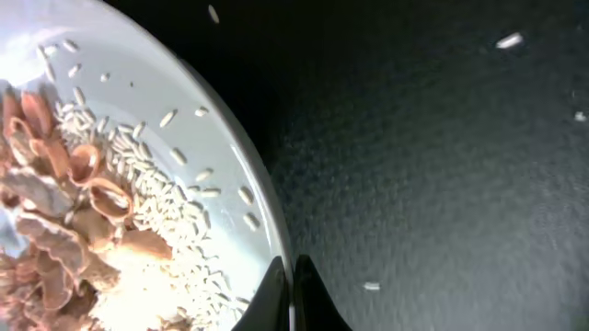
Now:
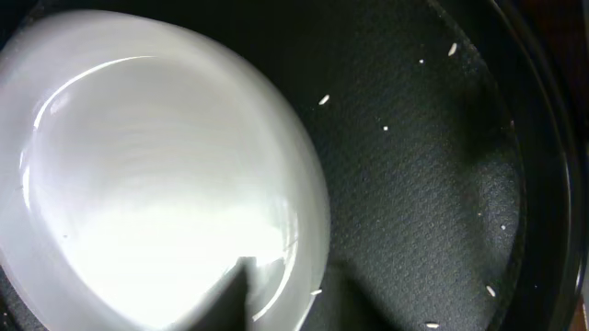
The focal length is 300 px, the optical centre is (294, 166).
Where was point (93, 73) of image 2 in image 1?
out of view
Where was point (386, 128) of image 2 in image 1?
[584, 112]
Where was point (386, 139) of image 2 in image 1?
[575, 129]
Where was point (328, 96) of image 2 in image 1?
[520, 32]
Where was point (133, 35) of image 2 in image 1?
out of view
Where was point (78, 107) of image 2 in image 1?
out of view
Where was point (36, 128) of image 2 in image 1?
out of view
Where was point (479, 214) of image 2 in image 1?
out of view
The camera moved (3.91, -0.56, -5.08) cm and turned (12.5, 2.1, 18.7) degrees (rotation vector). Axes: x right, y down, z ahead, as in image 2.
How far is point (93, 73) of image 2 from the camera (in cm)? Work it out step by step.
Same point in image 1: out of view, so can't triangulate
Estimated depth ≈ 17.6 cm
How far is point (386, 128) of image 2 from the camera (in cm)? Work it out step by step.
Same point in image 1: (584, 112)
Lens distortion: small
Without the rotation = (584, 112) rotated by (-12.5, -2.1, -18.7) degrees = (532, 96)
Disparity in x = 532 − 386 = 146 px
Pixels from centre = 532 − 294 = 238 px
Depth = (focal length × move right − pixels from centre × move ahead) / disparity = (300 × 3.91 − 238 × (-5.08)) / 146 = (1173 − (-1209.04)) / 146 = 2382.04 / 146 = 16.3 cm
